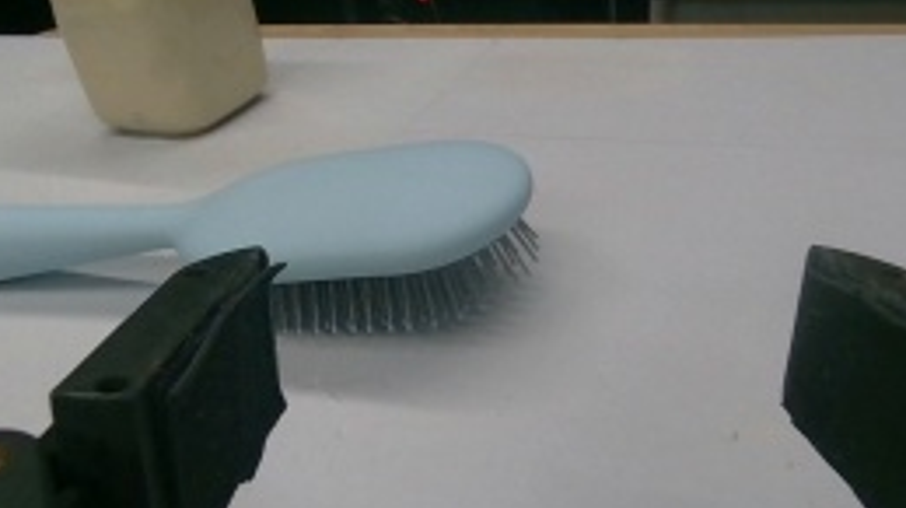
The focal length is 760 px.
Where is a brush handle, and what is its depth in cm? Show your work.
Pixel: (1, 243)
Edge pixels: (61, 208), (61, 268)
Size in the image = 268 - 208 = 60 px
Physical size ~ 2.1 cm
Distance = focal length * physical size / size in the image = 760 * 2.1 / 60 = 26.6 cm
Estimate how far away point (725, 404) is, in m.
0.203
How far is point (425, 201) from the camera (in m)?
0.217
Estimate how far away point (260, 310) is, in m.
0.093
